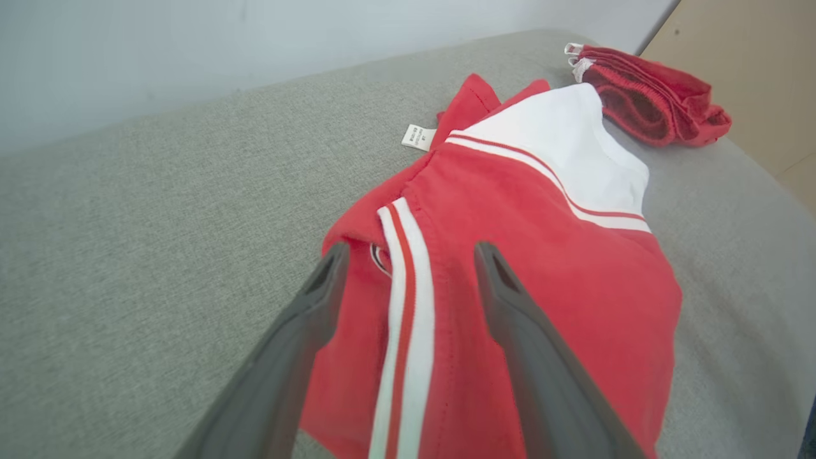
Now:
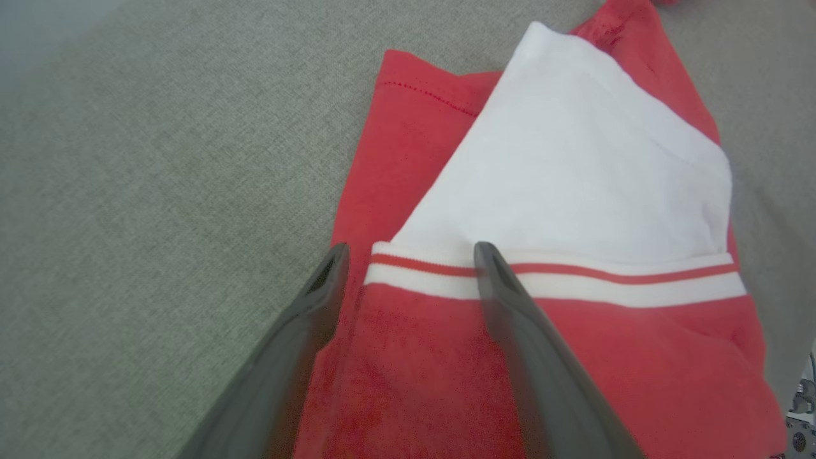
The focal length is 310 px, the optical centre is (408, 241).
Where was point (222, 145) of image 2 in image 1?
[368, 154]
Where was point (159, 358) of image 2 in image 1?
[298, 256]
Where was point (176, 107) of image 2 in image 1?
[344, 129]
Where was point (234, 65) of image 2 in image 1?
[383, 118]
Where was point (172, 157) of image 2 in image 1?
[336, 152]
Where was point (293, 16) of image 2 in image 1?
[423, 103]
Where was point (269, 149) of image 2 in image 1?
[397, 163]
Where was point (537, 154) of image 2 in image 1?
[574, 194]
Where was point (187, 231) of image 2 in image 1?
[336, 191]
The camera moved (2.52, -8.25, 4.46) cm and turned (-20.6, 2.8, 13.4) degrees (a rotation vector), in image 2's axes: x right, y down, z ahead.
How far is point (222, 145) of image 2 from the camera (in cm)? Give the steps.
Same point in image 1: (368, 154)
Lens distortion: small
With the camera's turn undone = (368, 154) rotated by (20.6, -2.8, -13.4) degrees = (306, 30)
Shift in y = 30 - 145 = -115 px
Pixels from centre = 30 - 241 = -211 px
Depth = (focal length * move down - pixels from centre * move ahead) / shift = (310 * (-8.25) - (-211) * 4.46) / (-115) = (-2557.5 - (-941.06)) / (-115) = -1616.44 / (-115) = 14.1 cm
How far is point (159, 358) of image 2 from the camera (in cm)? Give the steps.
Same point in image 1: (298, 256)
Lens distortion: too large to triangulate
Depth by eye: about 11.6 cm
